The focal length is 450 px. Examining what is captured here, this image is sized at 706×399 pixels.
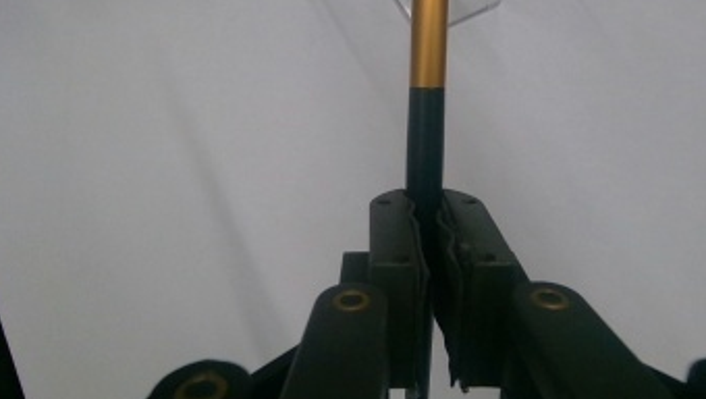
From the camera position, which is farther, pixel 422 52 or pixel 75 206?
pixel 75 206

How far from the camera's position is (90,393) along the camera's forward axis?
21.3 centimetres

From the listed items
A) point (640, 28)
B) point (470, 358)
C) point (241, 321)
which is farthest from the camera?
point (640, 28)

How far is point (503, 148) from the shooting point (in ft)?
0.799

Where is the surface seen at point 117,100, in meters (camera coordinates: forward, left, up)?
(0.252, 0.127, 0.054)

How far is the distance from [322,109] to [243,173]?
0.055m

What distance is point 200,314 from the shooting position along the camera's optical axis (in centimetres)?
22.2

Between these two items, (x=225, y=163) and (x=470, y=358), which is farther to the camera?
(x=225, y=163)

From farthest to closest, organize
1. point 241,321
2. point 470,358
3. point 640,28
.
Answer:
1. point 640,28
2. point 241,321
3. point 470,358

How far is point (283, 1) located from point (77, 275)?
185 millimetres

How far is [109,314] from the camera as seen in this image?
22.2cm

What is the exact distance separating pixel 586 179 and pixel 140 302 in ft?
0.781

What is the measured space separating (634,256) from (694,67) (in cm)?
12.7

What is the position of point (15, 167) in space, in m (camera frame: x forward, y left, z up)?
(0.243, 0.173, 0.017)

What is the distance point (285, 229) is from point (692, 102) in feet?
0.803

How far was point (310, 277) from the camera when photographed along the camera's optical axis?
0.226m

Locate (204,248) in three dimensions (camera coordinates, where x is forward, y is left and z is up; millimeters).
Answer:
(230, 73, -24)

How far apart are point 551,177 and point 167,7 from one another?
24.0 centimetres

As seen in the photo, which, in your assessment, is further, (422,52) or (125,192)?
(125,192)

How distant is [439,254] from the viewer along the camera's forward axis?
8.9 centimetres

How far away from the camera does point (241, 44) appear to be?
0.858 ft

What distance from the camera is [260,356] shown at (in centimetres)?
21.6

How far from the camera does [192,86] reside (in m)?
0.255
